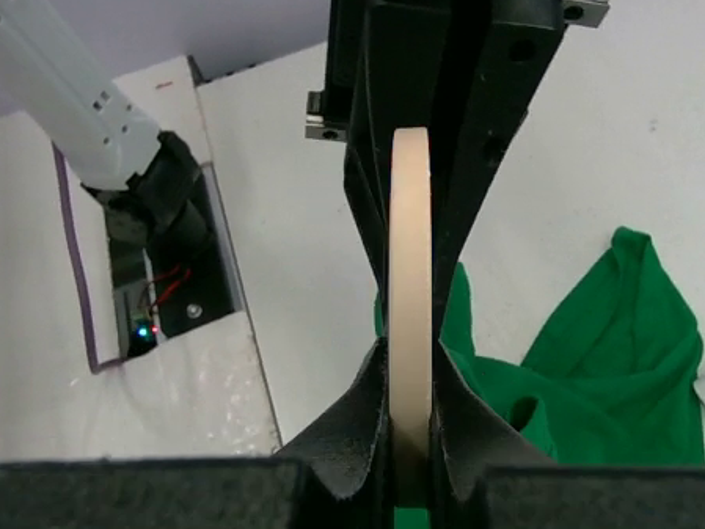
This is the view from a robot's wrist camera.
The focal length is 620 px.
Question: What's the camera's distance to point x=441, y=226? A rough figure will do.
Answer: 195 millimeters

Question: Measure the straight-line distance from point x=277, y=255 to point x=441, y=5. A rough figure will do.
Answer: 496 millimeters

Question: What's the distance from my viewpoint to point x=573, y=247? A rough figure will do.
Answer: 573 millimeters

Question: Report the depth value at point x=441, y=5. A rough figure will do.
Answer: 156 millimeters

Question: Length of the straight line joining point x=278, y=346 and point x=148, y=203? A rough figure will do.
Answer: 170 millimeters

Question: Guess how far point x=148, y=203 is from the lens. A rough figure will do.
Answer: 530 millimeters

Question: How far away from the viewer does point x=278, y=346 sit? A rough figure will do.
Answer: 585 millimeters

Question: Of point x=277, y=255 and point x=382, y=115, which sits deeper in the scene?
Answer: Point x=277, y=255

